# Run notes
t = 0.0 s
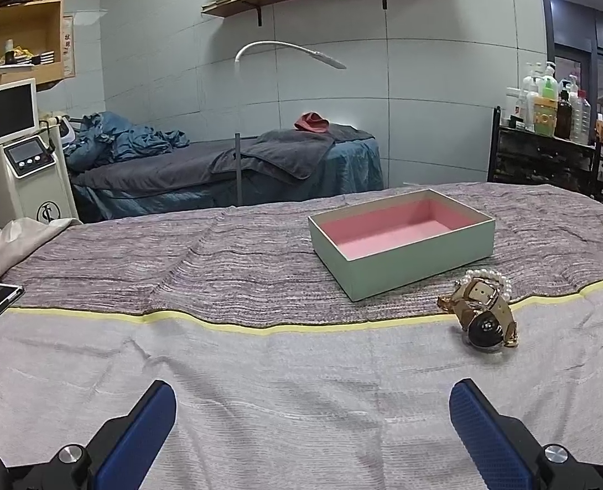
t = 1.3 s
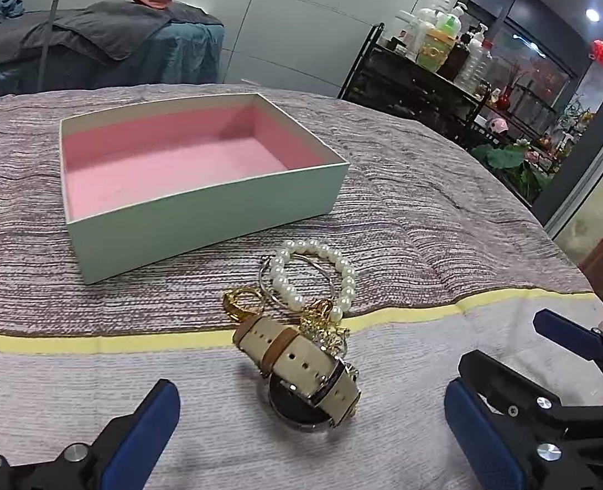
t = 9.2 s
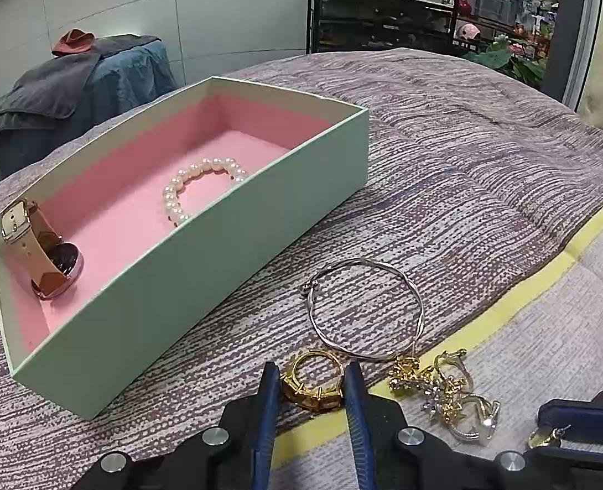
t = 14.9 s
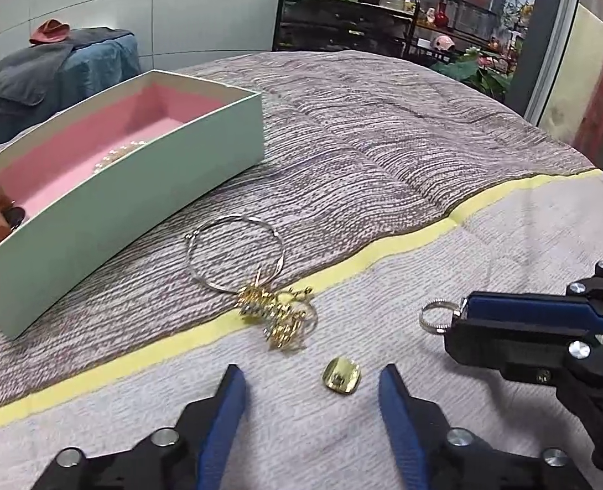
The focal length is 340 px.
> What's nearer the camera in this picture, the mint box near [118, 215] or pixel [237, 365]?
I'd say pixel [237, 365].
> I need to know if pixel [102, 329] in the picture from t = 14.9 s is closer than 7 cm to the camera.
No.
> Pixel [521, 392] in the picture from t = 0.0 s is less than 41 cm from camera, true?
Yes.
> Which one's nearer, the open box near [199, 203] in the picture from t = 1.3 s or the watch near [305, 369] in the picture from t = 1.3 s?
The watch is closest.
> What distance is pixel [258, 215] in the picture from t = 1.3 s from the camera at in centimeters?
Approximately 23.1 cm.
